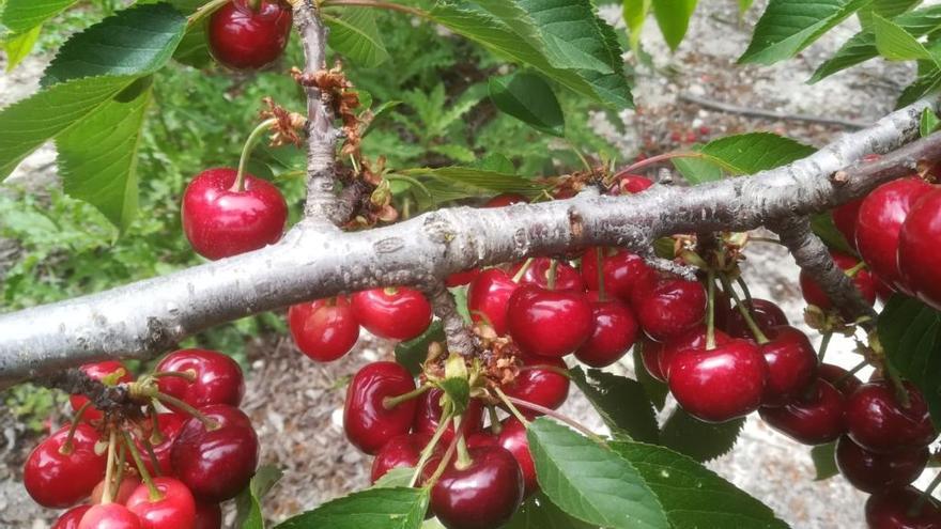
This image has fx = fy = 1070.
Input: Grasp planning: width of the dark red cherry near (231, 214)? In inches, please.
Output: 1.0 inches.
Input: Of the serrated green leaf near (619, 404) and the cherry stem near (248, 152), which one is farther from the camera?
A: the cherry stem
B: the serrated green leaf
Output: B
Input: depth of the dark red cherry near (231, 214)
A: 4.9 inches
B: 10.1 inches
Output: B
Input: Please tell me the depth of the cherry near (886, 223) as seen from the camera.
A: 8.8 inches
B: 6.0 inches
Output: A
